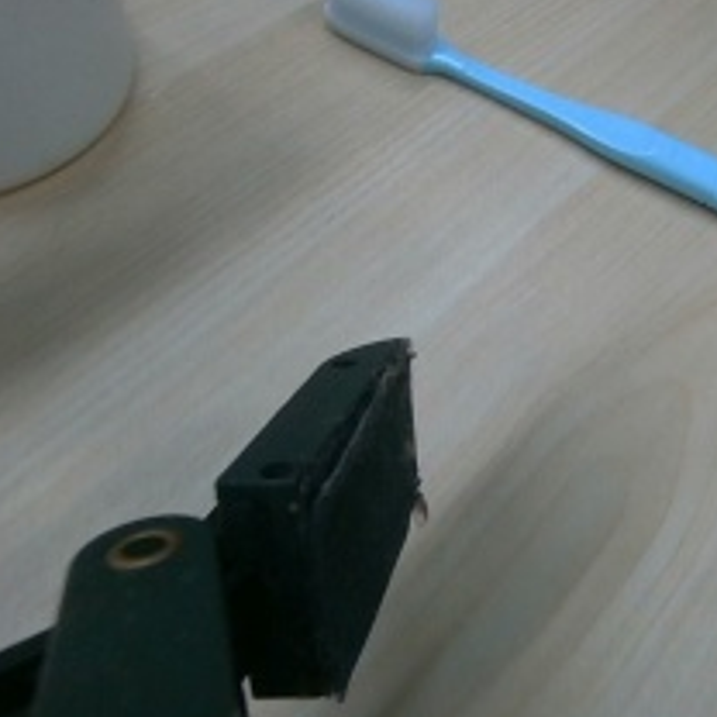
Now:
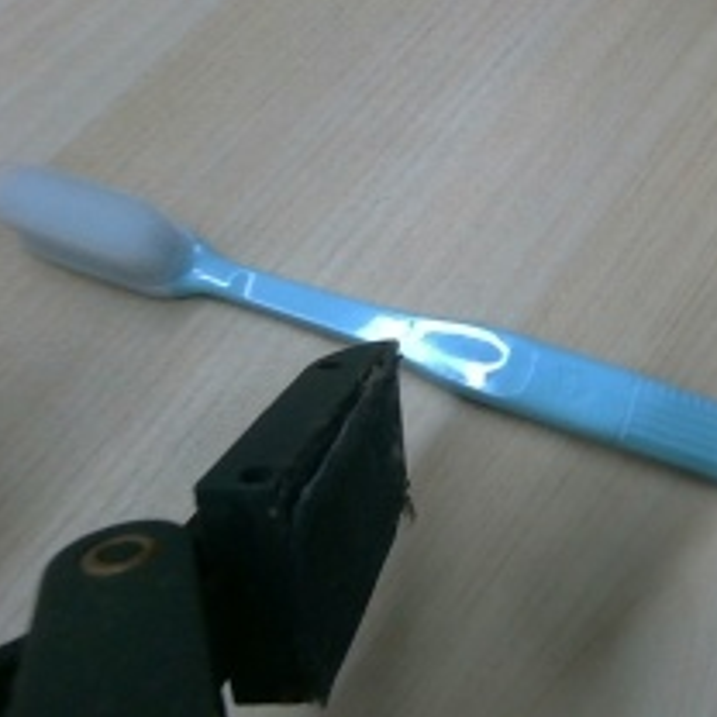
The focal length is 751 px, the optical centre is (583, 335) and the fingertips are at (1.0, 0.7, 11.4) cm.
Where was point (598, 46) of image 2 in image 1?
out of view
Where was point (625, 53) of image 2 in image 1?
[714, 3]
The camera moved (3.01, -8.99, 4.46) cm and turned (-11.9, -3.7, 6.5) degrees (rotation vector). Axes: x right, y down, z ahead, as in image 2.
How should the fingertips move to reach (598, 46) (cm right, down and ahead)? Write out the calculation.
In image 1: out of view, so can't triangulate
Estimated depth ≈ 14.9 cm
Right of the camera = (x − centre x) × depth / focal length = (598 − 583) × 14.9 / 751 = 0.3 cm
Down from the camera = (y − centre y) × depth / focal length = (46 − 335) × 14.9 / 751 = -5.7 cm
From the fingertips = (right, down, depth) − fingertips = (0.3, -5.7, 14.9) − (1.0, 0.7, 11.4) = (-0.7, -6.4, 3.5) cm
Would closing now pinch that exact spot? no
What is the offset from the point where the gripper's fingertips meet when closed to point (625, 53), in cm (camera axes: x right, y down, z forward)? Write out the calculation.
In image 1: (714, 3)
Lens distortion: small
Corrected for the turn = (714, 3) rotated by (11.9, 3.7, -6.5) degrees = (731, -230)
Parallax in y = -230 − 53 = -283 px
Pixels from centre = -230 − 335 = -565 px
Depth = (focal length × move down − pixels from centre × move ahead) / parallax = (751 × (-8.99) − (-565) × 4.46) / (-283) = (-6751.49 − (-2519.9)) / (-283) = -4231.59 / (-283) = 15.0 cm
Right of the camera = (x − centre x) × depth / focal length = (625 − 583) × 15.0 / 751 = 0.8 cm
Down from the camera = (y − centre y) × depth / focal length = (53 − 335) × 15.0 / 751 = -5.6 cm
From the fingertips = (right, down, depth) − fingertips = (0.8, -5.6, 15.0) − (1.0, 0.7, 11.4) = (-0.2, -6.3, 3.6) cm
Would closing now pinch that exact spot? no
